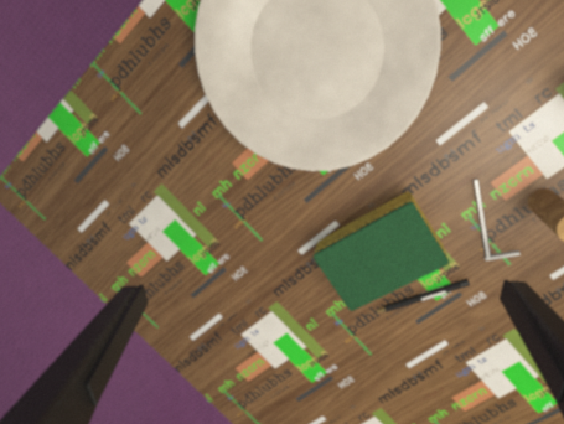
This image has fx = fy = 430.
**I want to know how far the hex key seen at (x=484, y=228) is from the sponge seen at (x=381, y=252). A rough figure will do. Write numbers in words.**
Four inches.

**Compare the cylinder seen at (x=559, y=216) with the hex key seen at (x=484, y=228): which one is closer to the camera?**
The cylinder.

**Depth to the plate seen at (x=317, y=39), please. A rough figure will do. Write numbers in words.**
Fifteen inches.

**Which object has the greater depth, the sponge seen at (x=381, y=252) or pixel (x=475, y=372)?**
Pixel (x=475, y=372).

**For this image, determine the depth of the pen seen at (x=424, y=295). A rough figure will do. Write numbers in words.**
Eighteen inches.

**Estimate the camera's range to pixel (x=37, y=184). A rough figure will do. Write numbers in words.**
Twenty inches.

